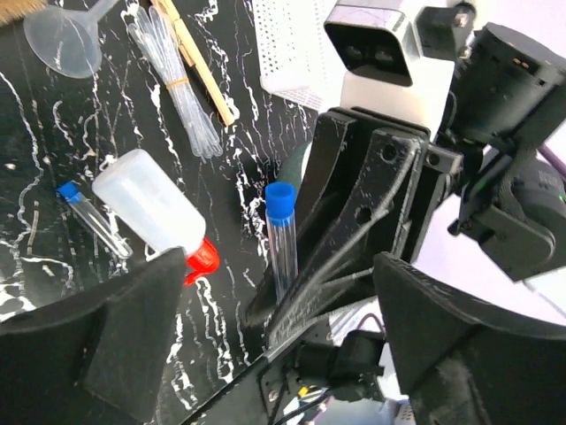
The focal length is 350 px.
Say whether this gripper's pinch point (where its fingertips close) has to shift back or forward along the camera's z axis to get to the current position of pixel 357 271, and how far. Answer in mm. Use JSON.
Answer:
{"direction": "forward", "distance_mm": 43}

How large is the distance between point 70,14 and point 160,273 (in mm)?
332

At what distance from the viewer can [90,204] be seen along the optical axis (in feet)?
1.026

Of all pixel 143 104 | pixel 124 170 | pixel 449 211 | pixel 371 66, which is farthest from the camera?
pixel 449 211

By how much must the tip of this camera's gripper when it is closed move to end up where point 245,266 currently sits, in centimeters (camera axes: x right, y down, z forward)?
(-5.2, 5.0, 32.8)

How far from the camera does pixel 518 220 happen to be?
8.74 inches

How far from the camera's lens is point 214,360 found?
1.360 ft

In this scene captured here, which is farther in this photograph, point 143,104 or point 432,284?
point 143,104

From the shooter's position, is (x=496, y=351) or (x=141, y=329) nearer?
(x=496, y=351)

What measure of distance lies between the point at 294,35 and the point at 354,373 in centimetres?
58.7

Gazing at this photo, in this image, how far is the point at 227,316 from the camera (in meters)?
0.440

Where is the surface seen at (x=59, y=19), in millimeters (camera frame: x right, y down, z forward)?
(-207, -181, 315)

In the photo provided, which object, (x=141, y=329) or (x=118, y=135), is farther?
(x=118, y=135)

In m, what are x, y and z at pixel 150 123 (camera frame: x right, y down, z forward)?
(-0.148, -0.102, 0.381)

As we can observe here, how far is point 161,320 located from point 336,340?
1.913 feet

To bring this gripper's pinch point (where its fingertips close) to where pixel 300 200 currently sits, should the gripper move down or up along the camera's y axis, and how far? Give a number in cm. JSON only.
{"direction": "up", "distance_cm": 2.8}

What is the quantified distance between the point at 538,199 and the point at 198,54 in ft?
1.286

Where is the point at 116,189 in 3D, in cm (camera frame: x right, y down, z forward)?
(-14.6, -2.2, 29.8)

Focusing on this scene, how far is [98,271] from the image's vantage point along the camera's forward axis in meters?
0.318

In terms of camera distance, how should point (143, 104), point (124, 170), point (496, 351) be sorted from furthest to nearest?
point (143, 104) > point (124, 170) > point (496, 351)

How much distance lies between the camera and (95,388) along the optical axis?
0.262 feet

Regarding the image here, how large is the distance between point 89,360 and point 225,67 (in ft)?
1.580

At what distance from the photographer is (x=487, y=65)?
0.646 feet

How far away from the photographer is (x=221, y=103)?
0.458 metres

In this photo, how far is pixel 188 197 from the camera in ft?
1.350

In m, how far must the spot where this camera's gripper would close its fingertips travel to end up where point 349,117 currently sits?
0.089

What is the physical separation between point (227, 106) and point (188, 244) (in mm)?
216
